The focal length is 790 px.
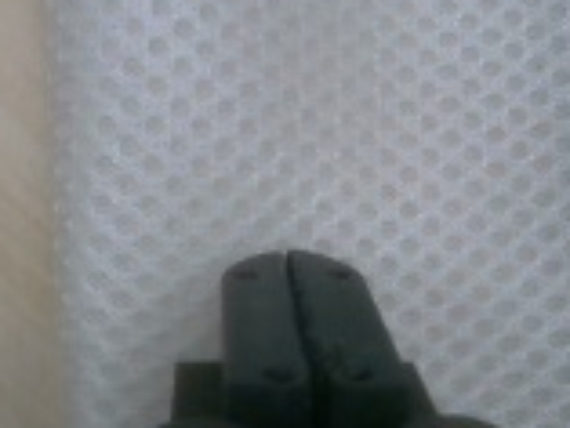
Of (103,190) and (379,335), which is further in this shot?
(103,190)

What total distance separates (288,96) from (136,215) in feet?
0.13

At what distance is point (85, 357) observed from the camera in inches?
4.34

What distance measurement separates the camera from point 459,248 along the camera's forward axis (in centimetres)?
12.8

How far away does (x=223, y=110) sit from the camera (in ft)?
0.42

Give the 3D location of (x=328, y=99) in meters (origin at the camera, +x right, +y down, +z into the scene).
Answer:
(0.007, -0.019, 0.132)

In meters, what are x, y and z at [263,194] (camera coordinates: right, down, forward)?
(-0.003, -0.003, 0.114)

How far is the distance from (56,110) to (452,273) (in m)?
0.07

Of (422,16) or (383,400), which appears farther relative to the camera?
(422,16)

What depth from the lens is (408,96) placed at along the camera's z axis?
0.13 m

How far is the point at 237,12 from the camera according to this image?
0.13 meters

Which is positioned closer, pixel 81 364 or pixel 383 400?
pixel 383 400

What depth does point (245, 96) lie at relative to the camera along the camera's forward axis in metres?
0.13

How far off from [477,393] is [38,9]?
8.9 cm

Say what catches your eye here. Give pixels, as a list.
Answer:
- mesh (568, 103)

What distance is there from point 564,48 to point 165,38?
0.07 metres

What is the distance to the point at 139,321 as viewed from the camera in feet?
0.31

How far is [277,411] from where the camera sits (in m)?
0.08
